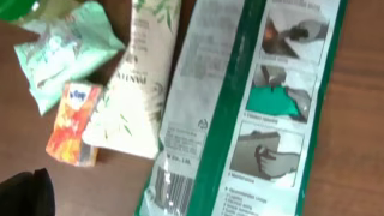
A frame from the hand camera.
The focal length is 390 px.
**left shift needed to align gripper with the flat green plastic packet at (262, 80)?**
nope

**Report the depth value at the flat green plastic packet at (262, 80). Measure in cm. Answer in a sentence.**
It's roughly 32 centimetres from the lens.

